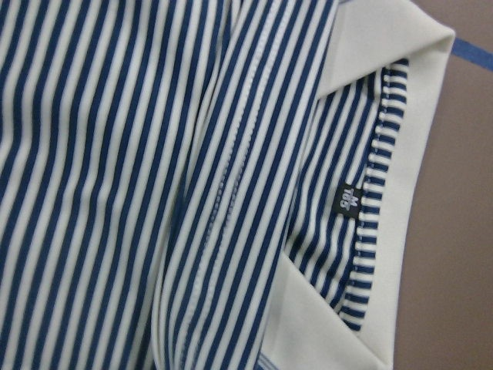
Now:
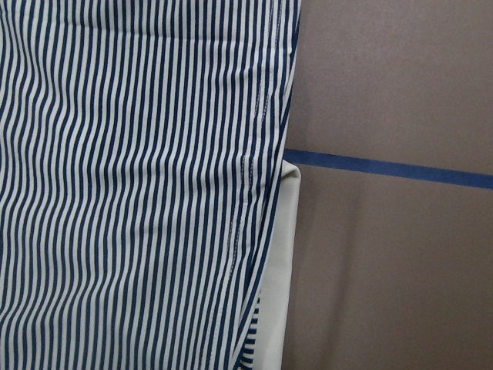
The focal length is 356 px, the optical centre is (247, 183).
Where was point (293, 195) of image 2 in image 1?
[440, 78]
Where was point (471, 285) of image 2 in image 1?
out of view
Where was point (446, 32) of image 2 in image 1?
out of view
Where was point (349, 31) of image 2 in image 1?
out of view
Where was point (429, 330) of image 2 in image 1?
out of view
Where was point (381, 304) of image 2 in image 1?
out of view
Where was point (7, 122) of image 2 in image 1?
out of view
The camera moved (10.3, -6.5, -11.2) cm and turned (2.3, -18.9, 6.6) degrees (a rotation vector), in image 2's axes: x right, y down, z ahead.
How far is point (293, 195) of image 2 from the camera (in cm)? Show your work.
In image 1: (440, 78)
Lens distortion: small
Corrected for the turn = (440, 78) rotated by (-2.3, 18.9, -6.6) degrees = (610, 31)
Shift in x = 610 - 293 = 317 px
Pixels from centre = 610 - 247 = 363 px
Depth = (focal length · move right - pixels from centre · move ahead) / shift = (356 · 10.3 - 363 · (-11.2)) / 317 = (3666.8 - (-4065.6)) / 317 = 7732.4 / 317 = 24.4 cm
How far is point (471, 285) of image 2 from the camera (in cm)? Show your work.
In image 1: out of view, so can't triangulate
Depth by eye ≈ 24.8 cm
